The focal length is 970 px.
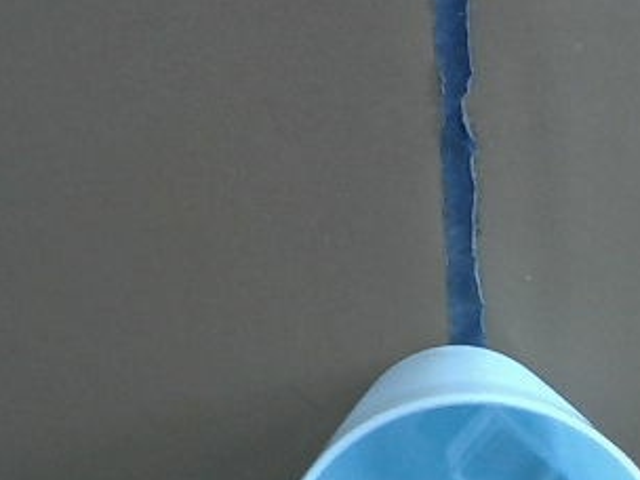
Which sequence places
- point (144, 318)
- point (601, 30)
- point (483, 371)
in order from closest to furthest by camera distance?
point (483, 371), point (601, 30), point (144, 318)

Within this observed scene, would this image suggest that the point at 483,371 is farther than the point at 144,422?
No

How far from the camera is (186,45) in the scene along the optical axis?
0.26m

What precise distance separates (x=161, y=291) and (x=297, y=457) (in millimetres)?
59

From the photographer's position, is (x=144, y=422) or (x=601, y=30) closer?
(x=601, y=30)

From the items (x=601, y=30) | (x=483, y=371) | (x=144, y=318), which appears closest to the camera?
(x=483, y=371)

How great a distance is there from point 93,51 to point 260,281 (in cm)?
7.7

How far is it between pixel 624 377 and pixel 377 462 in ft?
0.23

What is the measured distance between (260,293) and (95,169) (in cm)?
5.6

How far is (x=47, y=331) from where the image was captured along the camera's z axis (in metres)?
0.27

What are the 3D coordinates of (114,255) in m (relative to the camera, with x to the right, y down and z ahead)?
(-0.056, 0.004, 0.269)

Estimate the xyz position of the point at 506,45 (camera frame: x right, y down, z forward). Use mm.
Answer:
(49, -51, 251)

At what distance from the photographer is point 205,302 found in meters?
0.27

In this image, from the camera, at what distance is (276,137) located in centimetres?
26.0

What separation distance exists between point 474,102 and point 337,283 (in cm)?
6.1

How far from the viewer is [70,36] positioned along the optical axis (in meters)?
0.26

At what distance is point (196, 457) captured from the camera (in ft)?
0.90

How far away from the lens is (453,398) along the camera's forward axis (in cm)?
18.5

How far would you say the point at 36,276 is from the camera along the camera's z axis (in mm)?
272

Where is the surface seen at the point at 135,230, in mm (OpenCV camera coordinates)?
(-50, -3, 267)

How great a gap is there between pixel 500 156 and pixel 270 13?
7.2cm

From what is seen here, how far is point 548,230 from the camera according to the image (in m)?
0.26

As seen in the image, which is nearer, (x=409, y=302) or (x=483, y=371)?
(x=483, y=371)
